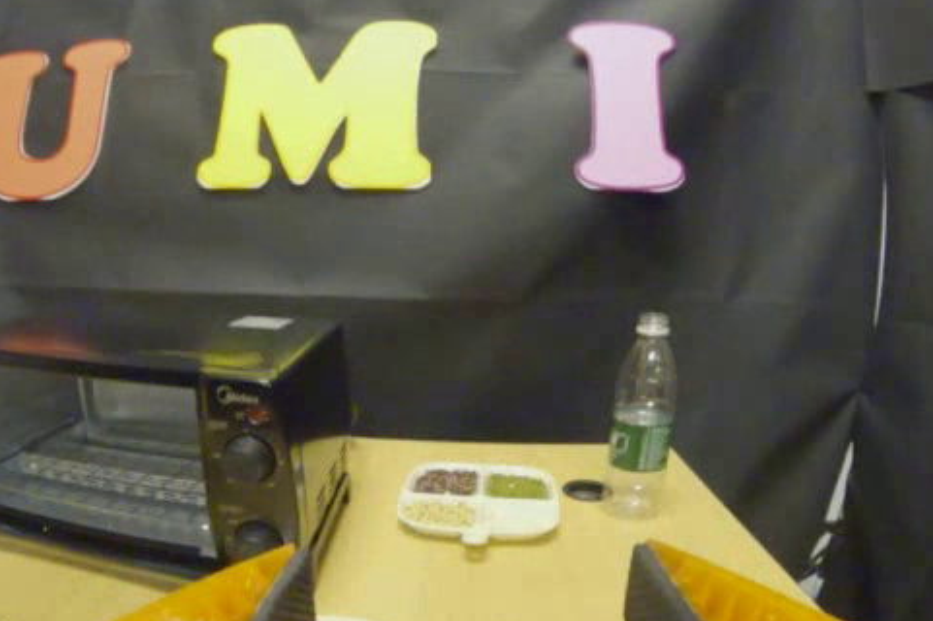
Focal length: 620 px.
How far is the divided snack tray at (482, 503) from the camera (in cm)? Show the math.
Actual size ≈ 15.8 cm
Edges: (398, 503), (559, 503)
Apparent size = 559 − 398 = 161 px
Depth = focal length × actual size ÷ apparent size = 620 × 15.8 ÷ 161 = 60.8 cm
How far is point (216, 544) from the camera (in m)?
0.41
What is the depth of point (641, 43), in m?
0.86
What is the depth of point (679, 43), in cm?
85.1
